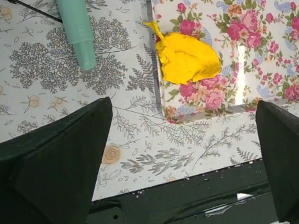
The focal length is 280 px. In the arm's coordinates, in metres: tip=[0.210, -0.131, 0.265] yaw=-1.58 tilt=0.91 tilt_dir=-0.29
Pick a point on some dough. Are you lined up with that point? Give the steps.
Dough: at (185, 58)
Going straight down, the gripper lands at: (124, 83)
Error right in the image: about 0.085 m
Error up in the image: about 0.037 m
Image right, in the arm's axes = (cos(yaw), sin(yaw)) = (cos(-1.58), sin(-1.58)) = (-0.009, -1.000)
Image up, in the arm's axes = (-sin(yaw), cos(yaw)) = (1.000, -0.009)
Move = error right * image right + error up * image up = 0.085 * (-0.009, -1.000) + 0.037 * (1.000, -0.009) = (0.036, -0.085) m
New position = tip + move = (0.210, -0.131) + (0.036, -0.085) = (0.246, -0.216) m
Distance to move = sqrt(0.036^2 + (-0.085)^2) = 0.092 m
Lined up (within 0.02 m)? 0.092 >= 0.02, so no
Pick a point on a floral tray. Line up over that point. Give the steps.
Floral tray: at (273, 44)
Going straight down, the gripper lands at: (124, 83)
Error right in the image: about 0.244 m
Error up in the image: about 0.062 m
Image right, in the arm's axes = (cos(yaw), sin(yaw)) = (cos(-1.58), sin(-1.58)) = (-0.009, -1.000)
Image up, in the arm's axes = (-sin(yaw), cos(yaw)) = (1.000, -0.009)
Move = error right * image right + error up * image up = 0.244 * (-0.009, -1.000) + 0.062 * (1.000, -0.009) = (0.060, -0.245) m
New position = tip + move = (0.210, -0.131) + (0.060, -0.245) = (0.270, -0.376) m
Distance to move = sqrt(0.060^2 + (-0.245)^2) = 0.252 m
Lined up before the move (within 0.02 m)? 0.252 >= 0.02, so no
